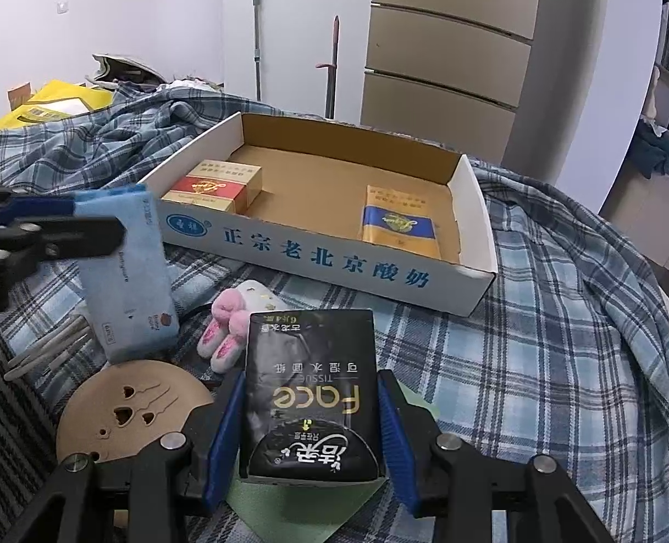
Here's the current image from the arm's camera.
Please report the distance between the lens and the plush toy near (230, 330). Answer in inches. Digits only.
6
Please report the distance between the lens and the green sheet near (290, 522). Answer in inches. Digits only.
4
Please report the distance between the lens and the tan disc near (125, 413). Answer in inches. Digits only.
5
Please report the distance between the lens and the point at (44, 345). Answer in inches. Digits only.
5
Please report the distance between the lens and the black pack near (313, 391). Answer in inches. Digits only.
4
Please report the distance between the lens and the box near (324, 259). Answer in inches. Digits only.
8
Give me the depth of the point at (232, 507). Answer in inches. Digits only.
4
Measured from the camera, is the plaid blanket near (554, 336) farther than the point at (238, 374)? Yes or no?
Yes.
